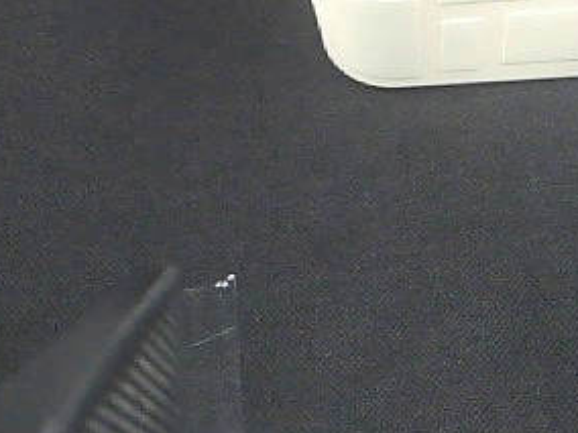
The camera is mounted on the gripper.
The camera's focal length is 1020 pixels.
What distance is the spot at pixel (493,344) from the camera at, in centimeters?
The distance from the camera to the spot at pixel (493,344) is 35.8 cm.
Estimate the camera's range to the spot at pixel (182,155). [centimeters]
The z-distance from the camera to the spot at pixel (182,155) is 41.5 cm.
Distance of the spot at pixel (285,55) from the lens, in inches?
The spot at pixel (285,55) sits 17.2 in from the camera.
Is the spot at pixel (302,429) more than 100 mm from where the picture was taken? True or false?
true
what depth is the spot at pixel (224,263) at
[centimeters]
The spot at pixel (224,263) is at a depth of 38.7 cm.
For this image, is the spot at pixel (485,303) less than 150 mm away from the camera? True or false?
false
